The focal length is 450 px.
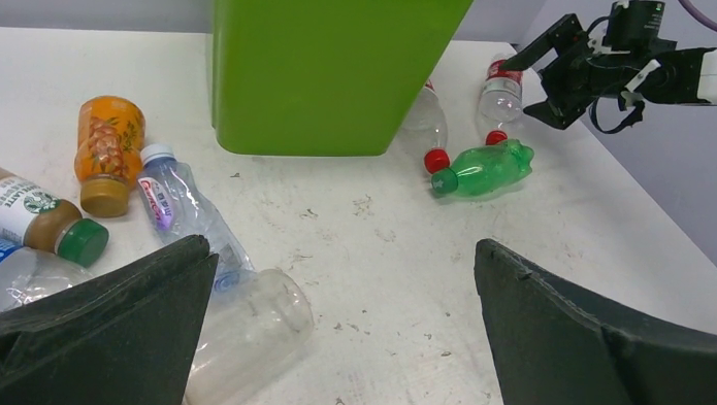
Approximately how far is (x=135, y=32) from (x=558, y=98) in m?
0.61

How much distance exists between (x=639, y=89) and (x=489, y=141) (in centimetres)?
19.7

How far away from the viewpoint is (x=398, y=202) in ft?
1.84

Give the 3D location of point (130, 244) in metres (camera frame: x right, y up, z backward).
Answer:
(-0.217, -0.040, -0.423)

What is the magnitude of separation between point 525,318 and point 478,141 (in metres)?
0.61

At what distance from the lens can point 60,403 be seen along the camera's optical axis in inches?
2.92

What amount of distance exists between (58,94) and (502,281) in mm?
565

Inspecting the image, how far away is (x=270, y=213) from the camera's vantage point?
0.49m

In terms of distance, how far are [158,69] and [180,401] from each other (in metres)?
0.55

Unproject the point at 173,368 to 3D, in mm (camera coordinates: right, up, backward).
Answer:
(-49, -44, -119)

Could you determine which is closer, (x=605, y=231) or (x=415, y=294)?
(x=415, y=294)

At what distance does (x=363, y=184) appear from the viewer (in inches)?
22.09

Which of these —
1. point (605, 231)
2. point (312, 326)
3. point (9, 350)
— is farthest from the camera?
point (605, 231)

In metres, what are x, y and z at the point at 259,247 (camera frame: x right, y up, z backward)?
(-0.102, -0.047, -0.462)

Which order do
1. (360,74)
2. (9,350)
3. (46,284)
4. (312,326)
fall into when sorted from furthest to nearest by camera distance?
1. (360,74)
2. (312,326)
3. (46,284)
4. (9,350)

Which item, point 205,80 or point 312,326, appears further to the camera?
point 205,80

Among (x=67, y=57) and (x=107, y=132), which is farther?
(x=67, y=57)

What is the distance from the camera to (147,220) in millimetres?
444

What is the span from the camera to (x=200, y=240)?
139 mm

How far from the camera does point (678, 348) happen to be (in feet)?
0.20

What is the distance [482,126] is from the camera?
2.358 ft

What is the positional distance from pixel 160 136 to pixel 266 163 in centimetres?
12.5

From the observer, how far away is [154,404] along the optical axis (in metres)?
0.11
